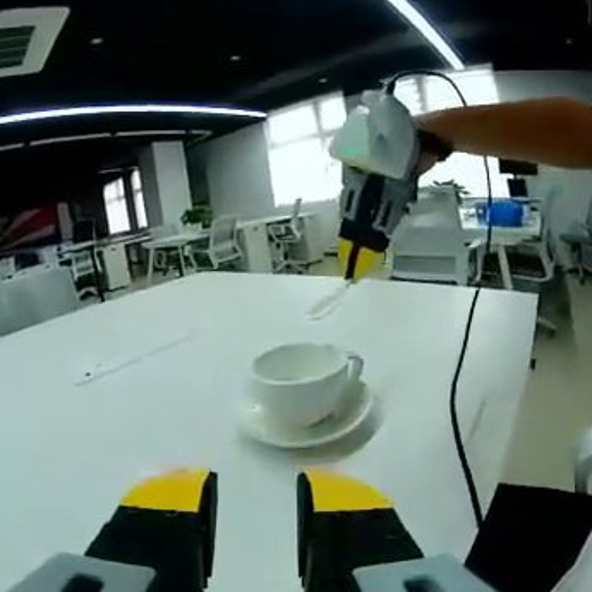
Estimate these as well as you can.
Quick check: width of the white coffee cup? A rough figure will do. Answer in a sentence. A grasp on the white coffee cup requires a jaw opening of about 99 mm.
how far between the white saucer at (x=278, y=434) and the white coffee cup at (x=297, y=383)
A rough figure will do. Answer in a sentence. The white saucer at (x=278, y=434) and the white coffee cup at (x=297, y=383) sit about 64 mm from each other.
